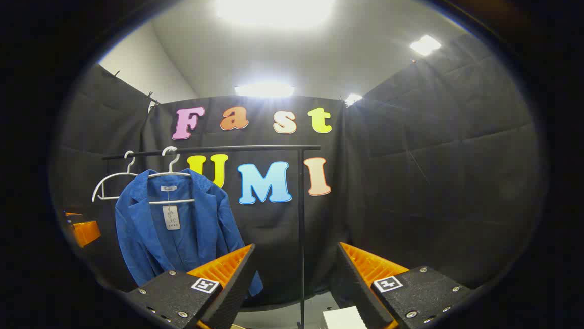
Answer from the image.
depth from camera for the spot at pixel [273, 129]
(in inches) The spot at pixel [273, 129] sits about 46.3 in away.
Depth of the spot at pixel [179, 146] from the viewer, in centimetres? 106.3 cm.
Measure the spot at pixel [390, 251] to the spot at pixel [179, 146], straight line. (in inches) Looks like 65.5 in.
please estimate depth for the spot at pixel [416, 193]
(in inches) Around 23.9 in.
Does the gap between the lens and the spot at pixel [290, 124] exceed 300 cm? no
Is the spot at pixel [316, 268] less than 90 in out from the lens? yes
